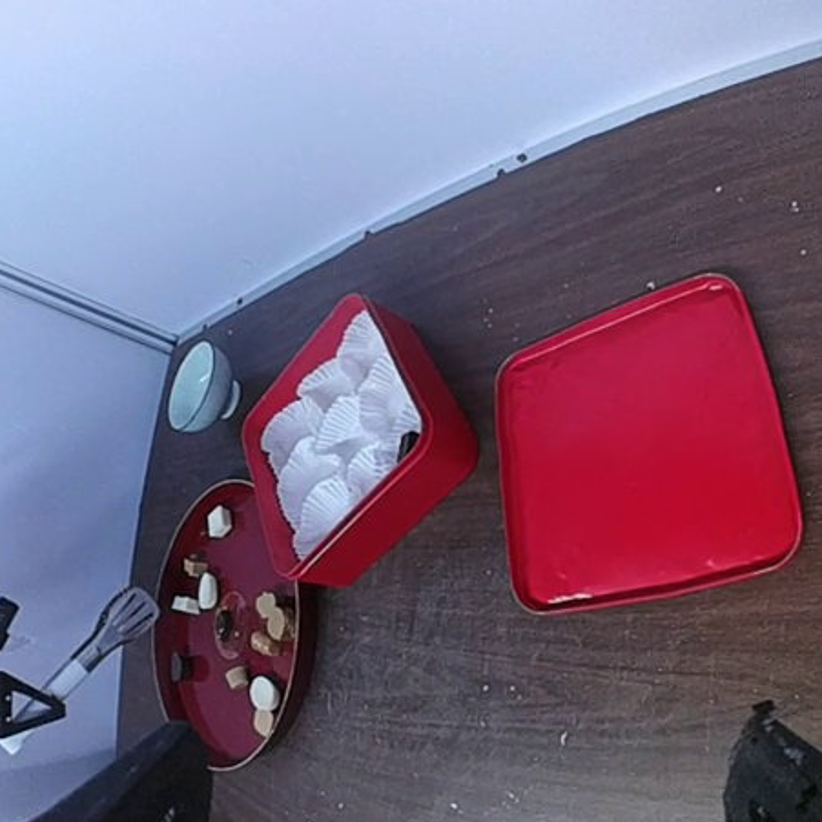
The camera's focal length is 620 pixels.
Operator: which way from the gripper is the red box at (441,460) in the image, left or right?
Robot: Left
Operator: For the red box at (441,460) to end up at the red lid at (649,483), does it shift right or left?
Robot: Right
